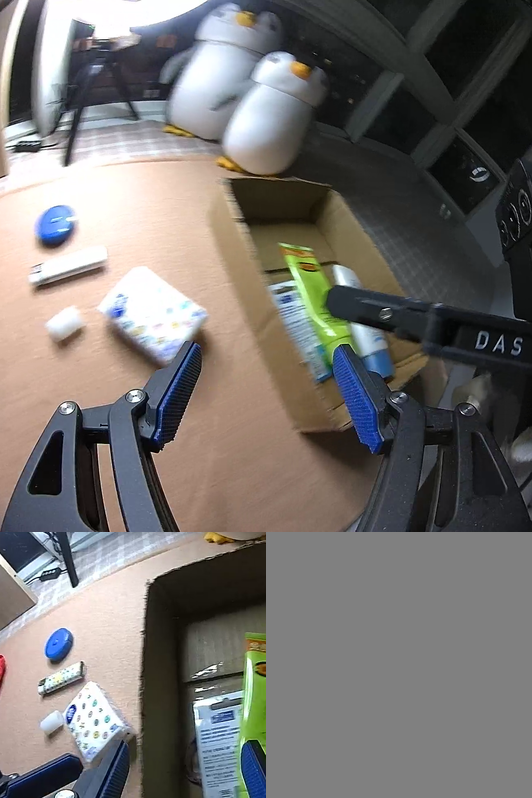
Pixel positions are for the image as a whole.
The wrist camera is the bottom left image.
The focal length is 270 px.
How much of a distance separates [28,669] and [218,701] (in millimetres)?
325

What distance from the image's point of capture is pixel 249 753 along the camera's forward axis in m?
0.100

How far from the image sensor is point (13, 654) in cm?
47.5

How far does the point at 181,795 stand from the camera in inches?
7.64

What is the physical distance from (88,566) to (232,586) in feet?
1.042

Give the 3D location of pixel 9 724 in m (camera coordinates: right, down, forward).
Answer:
(-0.202, 0.091, 0.390)

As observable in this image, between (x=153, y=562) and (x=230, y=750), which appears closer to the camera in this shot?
(x=230, y=750)

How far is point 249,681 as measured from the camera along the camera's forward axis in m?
0.198

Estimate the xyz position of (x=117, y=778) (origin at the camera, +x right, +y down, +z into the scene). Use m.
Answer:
(-0.007, 0.044, 0.098)

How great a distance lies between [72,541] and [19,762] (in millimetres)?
452

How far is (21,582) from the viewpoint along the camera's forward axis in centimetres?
49.5

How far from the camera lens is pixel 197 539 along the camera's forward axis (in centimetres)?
34.4

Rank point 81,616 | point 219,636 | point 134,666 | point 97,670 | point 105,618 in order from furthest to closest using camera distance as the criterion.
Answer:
point 81,616 → point 105,618 → point 97,670 → point 134,666 → point 219,636

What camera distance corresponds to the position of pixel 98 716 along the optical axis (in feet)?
0.836

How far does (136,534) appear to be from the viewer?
0.441 meters

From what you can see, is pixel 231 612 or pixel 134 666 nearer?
pixel 231 612

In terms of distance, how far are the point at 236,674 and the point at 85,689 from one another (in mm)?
156

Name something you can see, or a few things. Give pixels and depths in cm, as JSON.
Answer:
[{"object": "tripod", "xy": [65, 550], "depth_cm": 43.0}, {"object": "lighter", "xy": [62, 680], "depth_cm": 34.0}, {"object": "blue round case", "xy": [58, 644], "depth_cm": 37.5}, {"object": "white cylinder", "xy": [51, 722], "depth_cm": 31.6}, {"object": "tissue pack", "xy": [96, 718], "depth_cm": 25.5}, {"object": "flat blue-and-white packet", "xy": [218, 758], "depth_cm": 18.7}]
